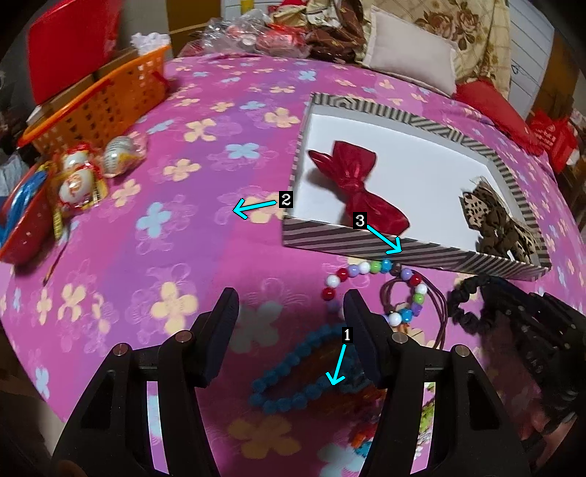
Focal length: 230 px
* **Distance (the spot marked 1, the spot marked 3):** 101 mm
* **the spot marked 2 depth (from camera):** 193 mm
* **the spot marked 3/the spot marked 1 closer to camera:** The spot marked 1
